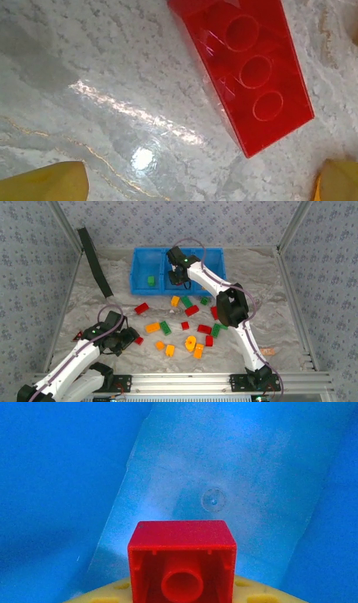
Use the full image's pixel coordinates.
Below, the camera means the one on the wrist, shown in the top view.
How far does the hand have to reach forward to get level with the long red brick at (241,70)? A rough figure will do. 0.04m
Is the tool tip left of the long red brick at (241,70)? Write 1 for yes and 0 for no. 1
